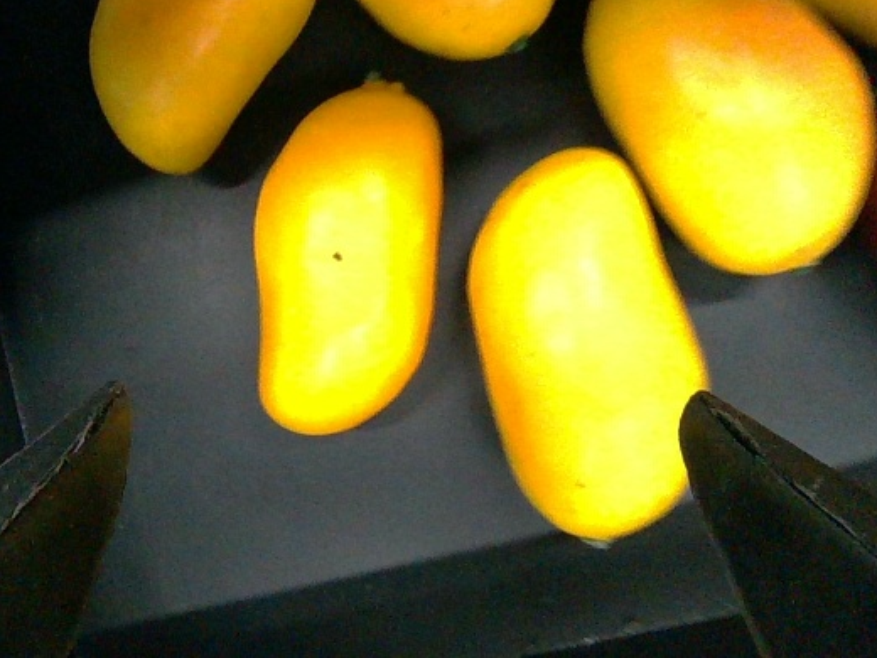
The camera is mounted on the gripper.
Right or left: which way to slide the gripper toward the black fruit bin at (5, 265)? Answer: Left.
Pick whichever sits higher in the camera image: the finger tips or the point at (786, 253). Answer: The point at (786, 253).
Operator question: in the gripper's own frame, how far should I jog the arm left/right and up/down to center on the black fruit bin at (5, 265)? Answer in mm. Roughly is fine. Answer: 146 mm to the left, then 65 mm down.
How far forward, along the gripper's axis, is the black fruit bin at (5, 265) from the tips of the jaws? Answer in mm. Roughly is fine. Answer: 154 mm.
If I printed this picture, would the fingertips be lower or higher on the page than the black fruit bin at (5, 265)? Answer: Lower.
